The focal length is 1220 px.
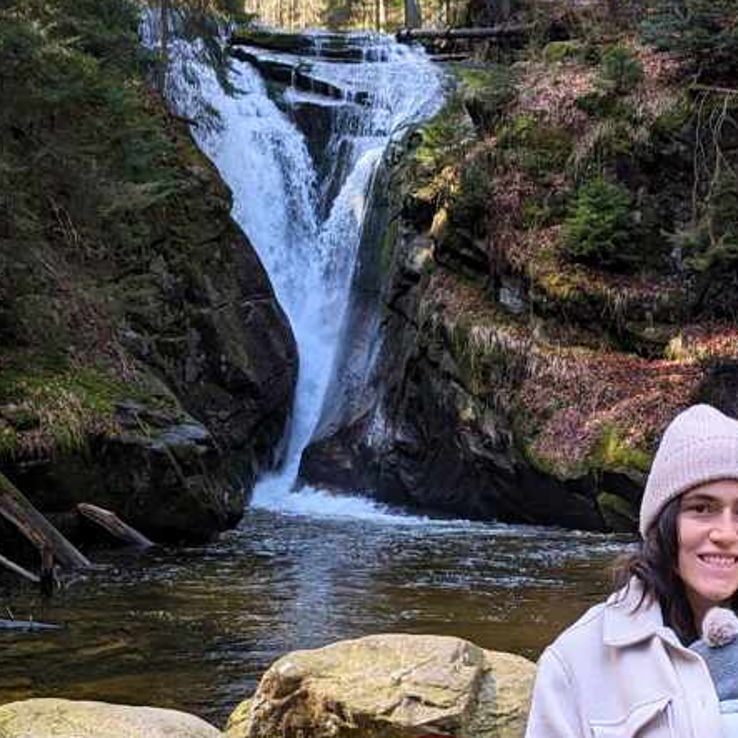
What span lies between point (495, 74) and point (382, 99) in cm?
425

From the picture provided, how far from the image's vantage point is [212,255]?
79.2 ft

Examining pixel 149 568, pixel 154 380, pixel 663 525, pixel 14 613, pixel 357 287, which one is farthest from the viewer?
pixel 357 287

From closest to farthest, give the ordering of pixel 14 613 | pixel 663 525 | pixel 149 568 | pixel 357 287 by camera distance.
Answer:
pixel 663 525 < pixel 14 613 < pixel 149 568 < pixel 357 287

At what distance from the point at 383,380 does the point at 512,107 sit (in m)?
6.10

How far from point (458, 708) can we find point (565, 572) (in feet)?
28.1

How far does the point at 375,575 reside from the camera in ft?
52.0

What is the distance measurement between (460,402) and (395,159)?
6177mm

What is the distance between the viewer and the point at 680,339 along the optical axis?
854 inches

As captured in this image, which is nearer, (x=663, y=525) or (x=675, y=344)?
(x=663, y=525)

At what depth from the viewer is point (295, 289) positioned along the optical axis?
26408 mm

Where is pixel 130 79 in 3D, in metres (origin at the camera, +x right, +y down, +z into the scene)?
(-3.87, -4.71, 21.13)

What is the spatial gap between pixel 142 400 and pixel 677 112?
38.0ft

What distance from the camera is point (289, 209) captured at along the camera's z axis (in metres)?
27.1

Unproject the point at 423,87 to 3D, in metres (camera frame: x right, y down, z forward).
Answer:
(1.30, -6.41, 28.87)

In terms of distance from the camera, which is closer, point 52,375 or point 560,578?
point 560,578

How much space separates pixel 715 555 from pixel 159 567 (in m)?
14.6

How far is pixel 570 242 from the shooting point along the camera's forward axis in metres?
22.8

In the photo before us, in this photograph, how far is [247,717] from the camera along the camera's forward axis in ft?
27.6

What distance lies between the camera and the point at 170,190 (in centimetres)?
2138

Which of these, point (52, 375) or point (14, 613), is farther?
point (52, 375)

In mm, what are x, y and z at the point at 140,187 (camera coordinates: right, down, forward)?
(-3246, -2568, 18301)

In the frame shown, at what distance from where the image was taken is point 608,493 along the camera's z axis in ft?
65.3
